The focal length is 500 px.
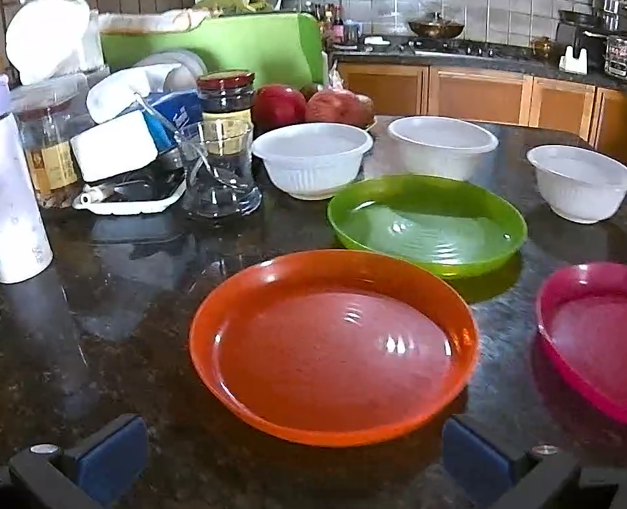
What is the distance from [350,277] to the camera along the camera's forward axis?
0.365m

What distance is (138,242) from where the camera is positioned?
0.439 meters

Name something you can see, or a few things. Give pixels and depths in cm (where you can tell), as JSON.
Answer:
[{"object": "glass", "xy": [219, 172]}, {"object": "orange plate", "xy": [332, 346], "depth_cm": 30.7}, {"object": "dark granite counter", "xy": [132, 324], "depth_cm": 33.5}, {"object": "jar", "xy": [225, 108], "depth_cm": 50.3}, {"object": "green dish rack", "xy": [211, 45], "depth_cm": 72.6}, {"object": "green plate", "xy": [427, 222], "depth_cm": 44.7}]

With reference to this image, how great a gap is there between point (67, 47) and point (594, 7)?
10.195 feet

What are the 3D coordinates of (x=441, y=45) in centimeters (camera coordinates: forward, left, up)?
(254.2, -70.8, 117.2)

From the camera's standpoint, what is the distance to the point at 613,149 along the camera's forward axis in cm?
241.8

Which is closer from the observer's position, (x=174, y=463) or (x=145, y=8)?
(x=174, y=463)

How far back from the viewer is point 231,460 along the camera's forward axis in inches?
9.23

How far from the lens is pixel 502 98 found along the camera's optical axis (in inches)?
95.04

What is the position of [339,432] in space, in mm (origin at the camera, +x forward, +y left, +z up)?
(247, -14, -92)

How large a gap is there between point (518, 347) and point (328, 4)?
280.5 centimetres

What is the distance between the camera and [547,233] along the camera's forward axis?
0.439 meters

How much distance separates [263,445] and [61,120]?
405mm

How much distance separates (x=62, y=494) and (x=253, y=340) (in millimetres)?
244

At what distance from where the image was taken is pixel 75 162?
0.495m

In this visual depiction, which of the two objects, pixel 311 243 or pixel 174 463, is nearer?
pixel 174 463

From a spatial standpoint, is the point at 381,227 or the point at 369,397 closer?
the point at 369,397

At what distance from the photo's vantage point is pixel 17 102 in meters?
0.451
